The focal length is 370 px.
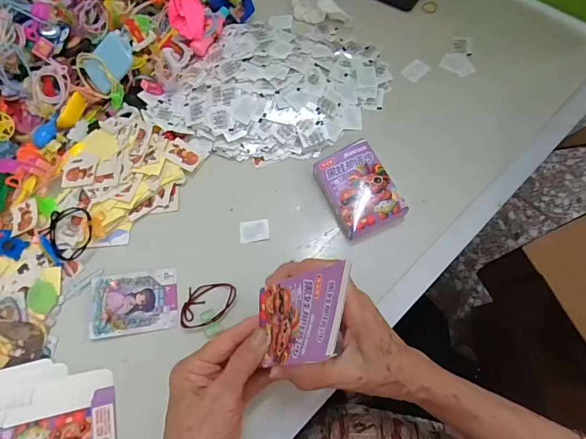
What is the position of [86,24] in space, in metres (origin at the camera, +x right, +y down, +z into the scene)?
(-0.261, -0.247, 0.463)

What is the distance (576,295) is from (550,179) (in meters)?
0.919

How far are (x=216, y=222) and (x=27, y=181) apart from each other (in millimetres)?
226

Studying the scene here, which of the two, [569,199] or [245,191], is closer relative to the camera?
[245,191]

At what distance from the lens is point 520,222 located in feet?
3.441

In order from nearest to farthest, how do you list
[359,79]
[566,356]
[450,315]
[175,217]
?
[175,217] < [359,79] < [566,356] < [450,315]

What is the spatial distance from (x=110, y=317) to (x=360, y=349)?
25.3 centimetres

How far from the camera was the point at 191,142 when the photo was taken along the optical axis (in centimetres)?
43.9

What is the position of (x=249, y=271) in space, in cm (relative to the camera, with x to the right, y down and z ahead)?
(-4.5, 5.4, 38.2)

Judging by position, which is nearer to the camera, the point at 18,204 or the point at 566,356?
the point at 18,204

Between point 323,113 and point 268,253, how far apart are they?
17.5 centimetres

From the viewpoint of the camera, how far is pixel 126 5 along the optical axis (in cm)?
47.4

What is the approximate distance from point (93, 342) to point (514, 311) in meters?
0.668

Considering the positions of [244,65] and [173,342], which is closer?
[173,342]

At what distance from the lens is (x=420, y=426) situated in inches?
14.90

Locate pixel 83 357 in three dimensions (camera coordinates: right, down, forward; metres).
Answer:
(-0.207, 0.137, 0.363)

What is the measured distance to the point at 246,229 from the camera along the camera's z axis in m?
0.400

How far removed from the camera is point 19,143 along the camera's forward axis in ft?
1.446

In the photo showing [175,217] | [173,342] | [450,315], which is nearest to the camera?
[173,342]

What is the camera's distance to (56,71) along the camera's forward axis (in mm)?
444

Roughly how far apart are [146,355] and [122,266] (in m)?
0.097

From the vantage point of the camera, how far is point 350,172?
391mm

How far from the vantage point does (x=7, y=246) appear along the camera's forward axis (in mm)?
392
